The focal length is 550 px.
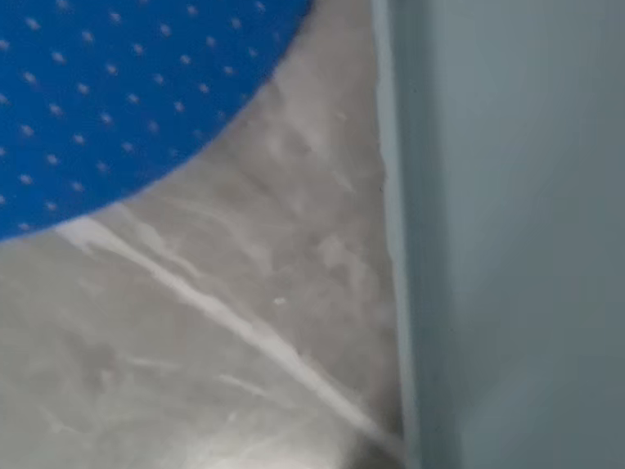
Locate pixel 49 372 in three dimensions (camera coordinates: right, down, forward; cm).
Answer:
(-4.8, 2.5, 11.3)

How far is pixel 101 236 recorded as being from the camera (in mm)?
106

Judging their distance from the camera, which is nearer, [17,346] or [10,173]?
[10,173]

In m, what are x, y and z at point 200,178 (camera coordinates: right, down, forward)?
(-0.018, -0.009, 0.099)

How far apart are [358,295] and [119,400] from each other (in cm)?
5.1

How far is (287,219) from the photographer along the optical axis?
3.74 inches

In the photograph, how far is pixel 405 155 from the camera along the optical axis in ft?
0.285

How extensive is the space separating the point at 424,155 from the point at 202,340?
50 millimetres

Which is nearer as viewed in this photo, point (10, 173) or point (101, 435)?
point (10, 173)

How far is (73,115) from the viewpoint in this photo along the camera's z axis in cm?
8.3

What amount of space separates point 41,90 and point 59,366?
0.053 m

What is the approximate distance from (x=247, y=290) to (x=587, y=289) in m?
0.057

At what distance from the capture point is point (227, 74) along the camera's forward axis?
0.282 ft

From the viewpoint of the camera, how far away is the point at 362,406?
96 mm

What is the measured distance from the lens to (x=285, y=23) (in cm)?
8.6

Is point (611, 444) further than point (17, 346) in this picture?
No

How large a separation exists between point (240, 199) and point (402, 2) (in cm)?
4.0

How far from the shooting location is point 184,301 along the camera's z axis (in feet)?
0.338

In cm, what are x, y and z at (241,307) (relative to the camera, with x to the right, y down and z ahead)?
(-1.1, 1.2, 10.0)

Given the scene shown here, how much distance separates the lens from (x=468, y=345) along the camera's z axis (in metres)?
0.089

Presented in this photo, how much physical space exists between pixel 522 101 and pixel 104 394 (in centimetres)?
9.0
